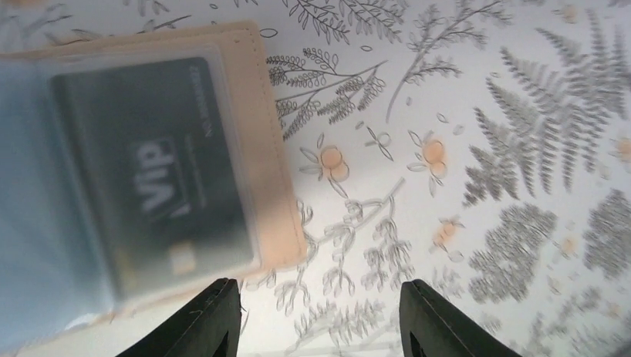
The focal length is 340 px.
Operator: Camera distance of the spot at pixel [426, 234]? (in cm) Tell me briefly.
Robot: Depth: 17.9 cm.
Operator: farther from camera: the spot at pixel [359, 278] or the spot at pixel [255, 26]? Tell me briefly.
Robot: The spot at pixel [359, 278], by depth.
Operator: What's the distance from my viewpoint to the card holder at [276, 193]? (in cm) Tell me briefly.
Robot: Its depth is about 14.8 cm.
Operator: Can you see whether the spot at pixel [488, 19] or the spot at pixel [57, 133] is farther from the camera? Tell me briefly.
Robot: It would be the spot at pixel [488, 19].
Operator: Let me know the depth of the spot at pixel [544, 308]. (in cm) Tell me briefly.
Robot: Maybe 21.3 cm.
